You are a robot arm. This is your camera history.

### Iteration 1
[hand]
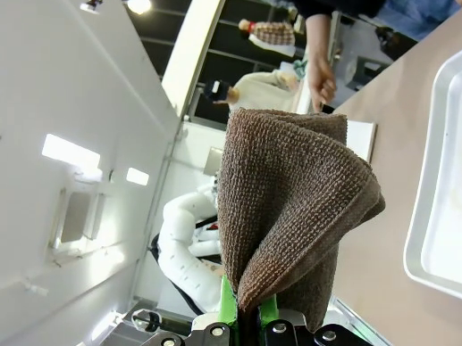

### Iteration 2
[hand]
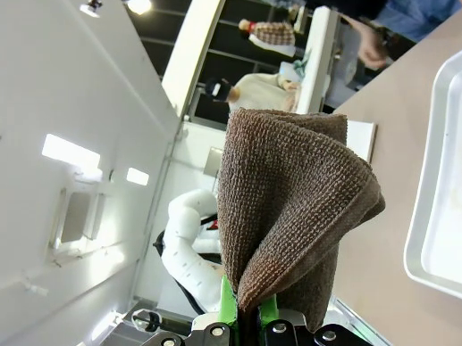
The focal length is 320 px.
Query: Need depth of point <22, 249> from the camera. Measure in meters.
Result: 2.21
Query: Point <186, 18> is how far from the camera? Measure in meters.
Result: 5.82
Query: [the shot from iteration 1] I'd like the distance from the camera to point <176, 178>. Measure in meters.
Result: 6.21
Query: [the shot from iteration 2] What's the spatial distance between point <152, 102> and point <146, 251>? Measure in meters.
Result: 3.07
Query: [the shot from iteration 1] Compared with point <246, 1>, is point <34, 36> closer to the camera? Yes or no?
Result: yes
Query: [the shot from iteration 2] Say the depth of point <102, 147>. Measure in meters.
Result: 3.36
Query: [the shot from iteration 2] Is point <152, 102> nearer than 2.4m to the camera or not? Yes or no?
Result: no
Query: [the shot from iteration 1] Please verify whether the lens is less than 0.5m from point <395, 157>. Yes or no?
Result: no
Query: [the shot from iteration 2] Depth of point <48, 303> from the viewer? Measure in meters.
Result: 2.73
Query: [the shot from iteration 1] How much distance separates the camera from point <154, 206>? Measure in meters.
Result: 6.03
